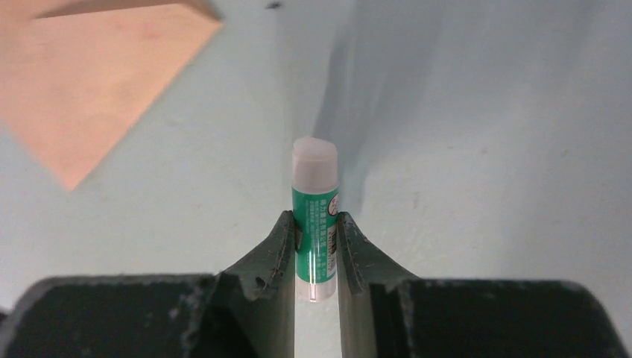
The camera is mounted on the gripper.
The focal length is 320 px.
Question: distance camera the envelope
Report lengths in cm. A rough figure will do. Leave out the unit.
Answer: 16

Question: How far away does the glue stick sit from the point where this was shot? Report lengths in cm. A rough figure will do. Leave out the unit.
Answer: 12

